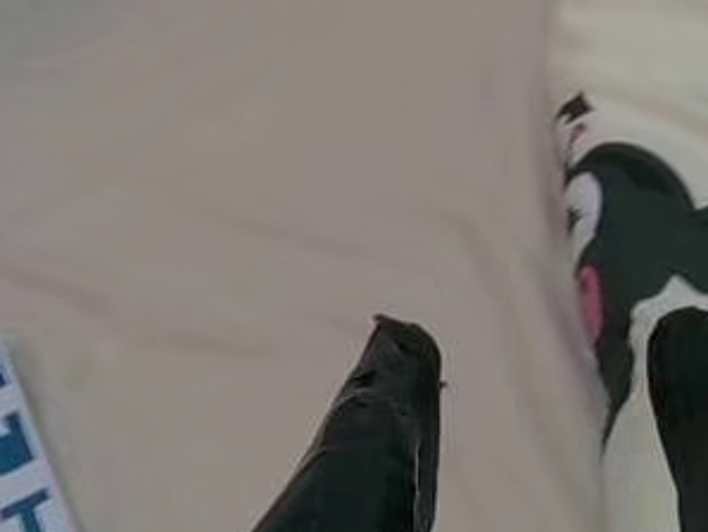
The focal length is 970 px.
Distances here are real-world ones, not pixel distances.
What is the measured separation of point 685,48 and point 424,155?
0.179 meters

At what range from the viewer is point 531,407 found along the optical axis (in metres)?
0.478

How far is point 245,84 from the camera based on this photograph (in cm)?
78.4

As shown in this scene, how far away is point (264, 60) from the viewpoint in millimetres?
796

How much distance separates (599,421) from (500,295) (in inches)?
4.02

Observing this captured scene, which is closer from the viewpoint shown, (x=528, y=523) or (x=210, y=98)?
(x=528, y=523)

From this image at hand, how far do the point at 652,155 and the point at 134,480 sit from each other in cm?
31.8

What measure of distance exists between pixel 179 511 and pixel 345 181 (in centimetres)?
24.7

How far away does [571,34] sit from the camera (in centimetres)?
61.2

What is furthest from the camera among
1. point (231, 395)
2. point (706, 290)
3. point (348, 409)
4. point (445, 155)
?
point (445, 155)

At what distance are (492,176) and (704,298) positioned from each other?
20.6cm

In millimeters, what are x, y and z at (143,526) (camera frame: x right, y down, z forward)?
(-102, 128, 493)

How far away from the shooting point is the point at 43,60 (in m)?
0.874

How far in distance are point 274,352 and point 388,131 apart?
0.198 meters

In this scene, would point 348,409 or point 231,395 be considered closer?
point 348,409

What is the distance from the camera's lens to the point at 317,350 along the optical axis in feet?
1.789

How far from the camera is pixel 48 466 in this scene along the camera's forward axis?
521 mm

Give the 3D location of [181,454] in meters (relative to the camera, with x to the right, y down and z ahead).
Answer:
(-0.088, 0.098, 0.517)

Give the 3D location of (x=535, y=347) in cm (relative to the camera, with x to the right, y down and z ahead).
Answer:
(9.4, 4.3, 50.1)

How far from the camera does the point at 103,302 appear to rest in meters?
0.618

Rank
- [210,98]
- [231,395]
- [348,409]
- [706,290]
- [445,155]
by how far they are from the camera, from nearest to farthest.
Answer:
[348,409] → [706,290] → [231,395] → [445,155] → [210,98]

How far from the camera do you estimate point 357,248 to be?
1.957ft

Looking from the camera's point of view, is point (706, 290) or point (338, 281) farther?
point (338, 281)
